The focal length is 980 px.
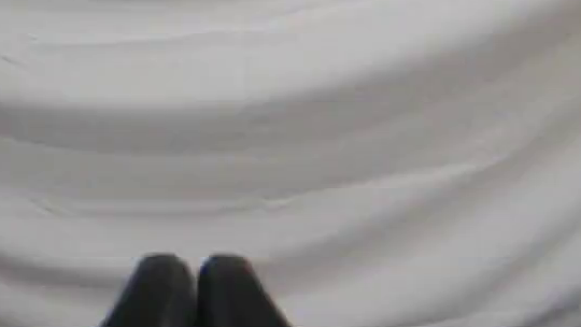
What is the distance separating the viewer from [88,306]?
1.305 meters

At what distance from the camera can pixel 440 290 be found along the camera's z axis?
1.253 metres

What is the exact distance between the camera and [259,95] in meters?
1.161

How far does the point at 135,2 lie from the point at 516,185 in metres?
0.503

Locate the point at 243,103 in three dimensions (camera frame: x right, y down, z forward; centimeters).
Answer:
(-5.6, -7.1, 116.6)

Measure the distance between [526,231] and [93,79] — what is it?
21.88 inches

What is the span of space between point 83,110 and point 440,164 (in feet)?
1.433

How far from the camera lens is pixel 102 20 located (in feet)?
3.732

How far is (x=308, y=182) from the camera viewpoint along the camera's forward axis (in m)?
1.204

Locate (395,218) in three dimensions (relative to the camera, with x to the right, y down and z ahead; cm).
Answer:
(12.7, 6.7, 122.0)

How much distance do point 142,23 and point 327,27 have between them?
21.7 cm

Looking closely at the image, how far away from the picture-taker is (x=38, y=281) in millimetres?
1289

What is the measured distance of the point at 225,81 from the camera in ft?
3.792

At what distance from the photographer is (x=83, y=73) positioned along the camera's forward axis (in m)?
1.162

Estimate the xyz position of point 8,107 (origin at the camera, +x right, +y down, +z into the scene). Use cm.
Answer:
(-35.0, -6.9, 118.5)

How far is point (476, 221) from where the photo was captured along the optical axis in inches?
48.07

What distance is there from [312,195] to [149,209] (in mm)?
208

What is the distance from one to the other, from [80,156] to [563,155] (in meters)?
0.582
